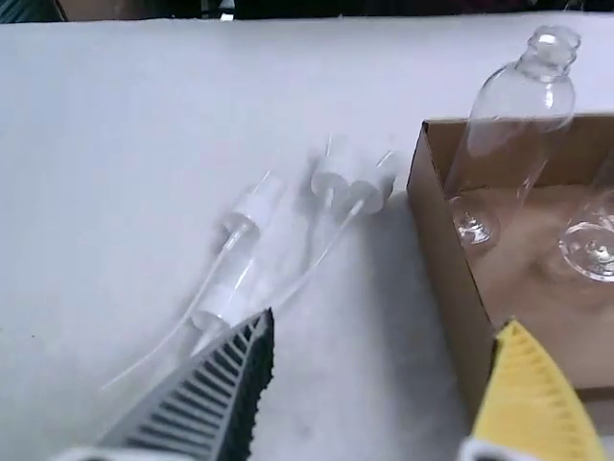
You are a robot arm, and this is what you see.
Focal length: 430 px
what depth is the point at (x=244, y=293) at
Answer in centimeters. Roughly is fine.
21 centimeters.
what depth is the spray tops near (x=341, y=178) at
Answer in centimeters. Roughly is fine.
26 centimeters.
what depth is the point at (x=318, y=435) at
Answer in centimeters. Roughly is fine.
19 centimeters.
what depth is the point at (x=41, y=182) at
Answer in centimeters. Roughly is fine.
28 centimeters.
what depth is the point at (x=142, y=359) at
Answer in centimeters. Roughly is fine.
21 centimeters.
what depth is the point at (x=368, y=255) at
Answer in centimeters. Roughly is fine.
25 centimeters.
